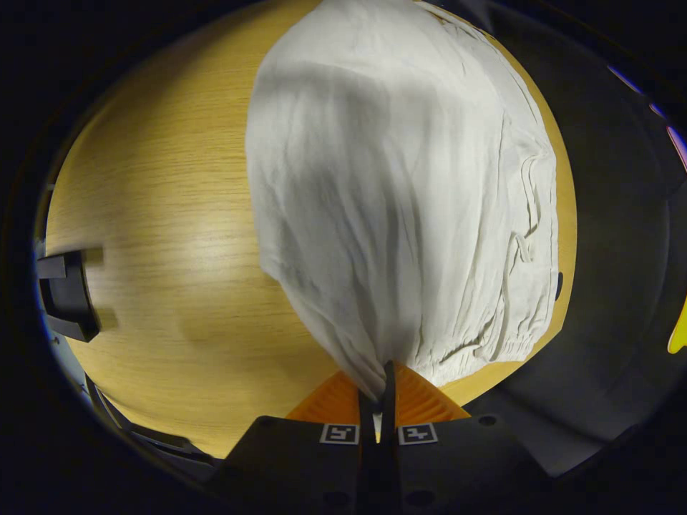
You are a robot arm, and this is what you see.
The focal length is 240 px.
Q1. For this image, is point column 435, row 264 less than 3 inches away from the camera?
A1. no

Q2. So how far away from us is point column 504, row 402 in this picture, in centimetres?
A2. 30.9 centimetres

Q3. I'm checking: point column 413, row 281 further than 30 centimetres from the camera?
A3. no

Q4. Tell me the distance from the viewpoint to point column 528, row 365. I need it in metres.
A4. 0.328 metres

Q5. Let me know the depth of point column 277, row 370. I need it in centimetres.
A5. 13.1 centimetres

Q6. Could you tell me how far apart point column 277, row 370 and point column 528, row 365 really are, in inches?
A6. 20.5 inches

